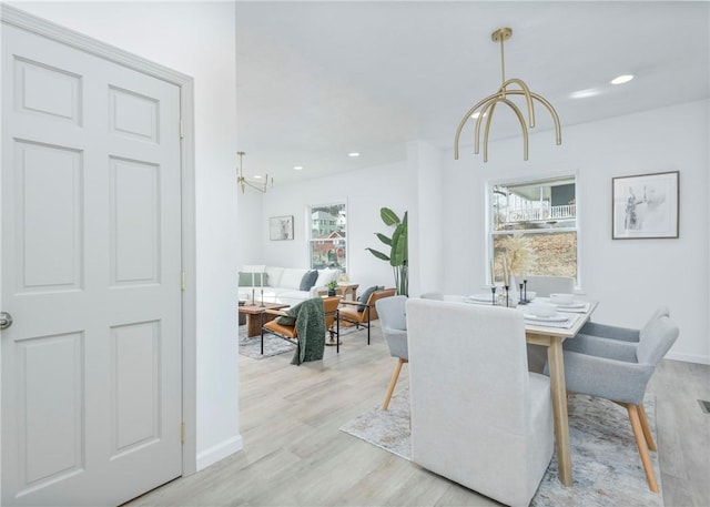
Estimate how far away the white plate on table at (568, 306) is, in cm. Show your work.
Opposite edges: (554, 303), (586, 306)
Physical size ≈ 22.7 cm
Size in the image = √((586 − 554)² + (306 − 303)²) = 32 px
Focal length ≈ 360 px
Depth = focal length × physical size ÷ size in the image = 360 × 22.7 ÷ 32 = 255.4 cm
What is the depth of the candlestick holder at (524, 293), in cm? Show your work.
Opposite edges: (523, 280), (525, 304)
Physical size ≈ 19.8 cm
Size in the image = √((525 − 523)² + (304 − 280)²) = 24 px
Depth = focal length × physical size ÷ size in the image = 360 × 19.8 ÷ 24 = 297.0 cm
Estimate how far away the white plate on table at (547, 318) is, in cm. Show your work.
Opposite edges: (524, 317), (569, 319)
Physical size ≈ 25.6 cm
Size in the image = √((569 − 524)² + (319 − 317)²) = 45 px
Depth = focal length × physical size ÷ size in the image = 360 × 25.6 ÷ 45 = 204.8 cm
